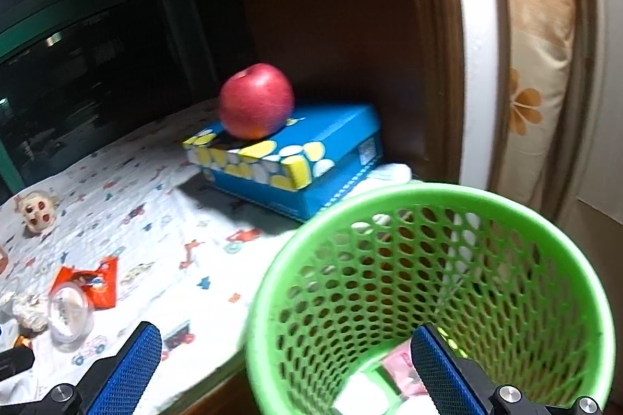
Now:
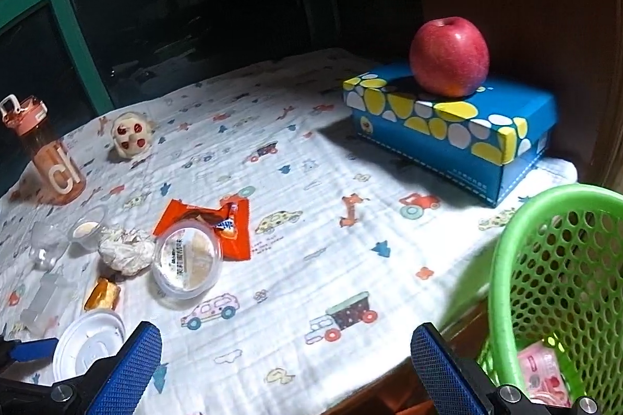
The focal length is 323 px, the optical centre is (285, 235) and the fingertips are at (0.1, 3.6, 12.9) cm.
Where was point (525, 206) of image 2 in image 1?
[307, 226]
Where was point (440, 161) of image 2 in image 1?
[261, 197]
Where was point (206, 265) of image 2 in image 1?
[79, 315]
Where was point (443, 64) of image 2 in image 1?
[239, 114]
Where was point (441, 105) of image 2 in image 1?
[246, 149]
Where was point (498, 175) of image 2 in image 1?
[300, 199]
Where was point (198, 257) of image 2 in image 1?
[74, 310]
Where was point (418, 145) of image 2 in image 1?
[243, 186]
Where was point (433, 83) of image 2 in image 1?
[237, 132]
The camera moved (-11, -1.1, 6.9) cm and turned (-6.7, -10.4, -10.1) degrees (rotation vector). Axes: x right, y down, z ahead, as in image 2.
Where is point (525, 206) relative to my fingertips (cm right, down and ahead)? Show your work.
In image 1: (307, 226)
Lens distortion: too large to triangulate
Depth by eye ≈ 19.2 cm
Right of the camera ≈ 17.9 cm
Down from the camera ≈ -2.2 cm
From the fingertips = (right, down, depth) − fingertips = (17.9, -2.2, 19.2) − (0.1, 3.6, 12.9) = (17.8, -5.8, 6.3) cm
Between the fingers? no
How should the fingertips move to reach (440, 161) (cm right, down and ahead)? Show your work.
In image 1: (261, 197)
Lens distortion: too large to triangulate
Depth by eye ≈ 30.2 cm
Right of the camera ≈ 16.0 cm
Down from the camera ≈ -7.7 cm
From the fingertips = (right, down, depth) − fingertips = (16.0, -7.7, 30.2) − (0.1, 3.6, 12.9) = (15.9, -11.3, 17.3) cm
Between the fingers? no
